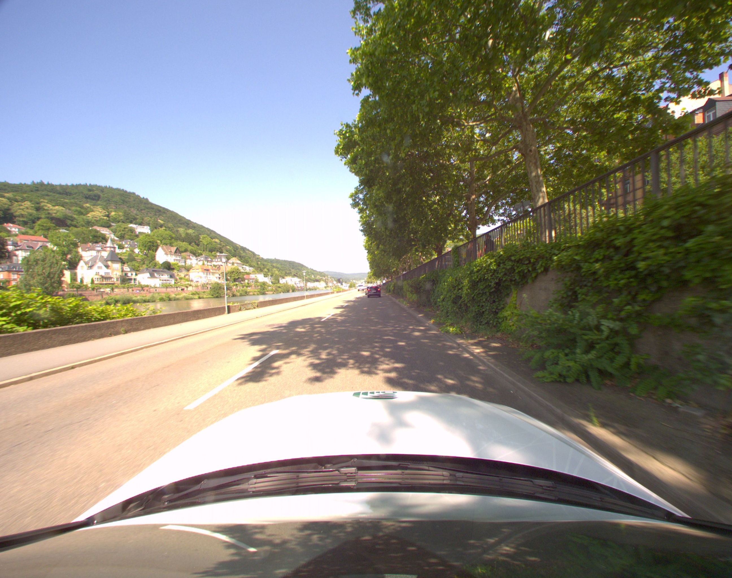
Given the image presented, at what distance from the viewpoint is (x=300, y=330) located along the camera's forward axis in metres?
9.74

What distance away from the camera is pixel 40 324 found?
8.69 meters

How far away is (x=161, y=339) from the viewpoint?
946cm

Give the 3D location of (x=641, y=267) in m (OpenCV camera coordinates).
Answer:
(2.76, -0.20, 2.80)

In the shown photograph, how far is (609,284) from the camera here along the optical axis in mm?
3492

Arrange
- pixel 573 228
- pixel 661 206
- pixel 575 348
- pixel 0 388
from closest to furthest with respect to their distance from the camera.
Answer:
pixel 661 206 < pixel 575 348 < pixel 573 228 < pixel 0 388

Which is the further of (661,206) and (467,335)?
(467,335)

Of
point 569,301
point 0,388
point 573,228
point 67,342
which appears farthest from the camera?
point 67,342

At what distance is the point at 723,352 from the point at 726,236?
4.15 ft

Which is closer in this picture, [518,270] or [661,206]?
[661,206]

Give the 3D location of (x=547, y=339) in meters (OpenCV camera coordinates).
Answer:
(2.66, 0.78, 4.12)

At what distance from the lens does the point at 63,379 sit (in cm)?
552

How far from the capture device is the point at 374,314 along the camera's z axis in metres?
14.6

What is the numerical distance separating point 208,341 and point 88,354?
2.79 meters

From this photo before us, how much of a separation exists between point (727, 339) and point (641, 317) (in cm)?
76

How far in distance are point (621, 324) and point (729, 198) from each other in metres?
1.74

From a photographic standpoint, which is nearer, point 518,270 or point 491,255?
point 518,270

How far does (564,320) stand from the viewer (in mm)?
4570

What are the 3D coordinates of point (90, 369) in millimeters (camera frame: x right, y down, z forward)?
(-6364, 1826, 6211)

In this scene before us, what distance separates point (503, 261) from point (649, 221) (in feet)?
11.4

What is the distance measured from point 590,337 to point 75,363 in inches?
406

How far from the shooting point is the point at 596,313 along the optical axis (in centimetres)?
368

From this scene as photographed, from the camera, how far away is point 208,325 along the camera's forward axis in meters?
13.1
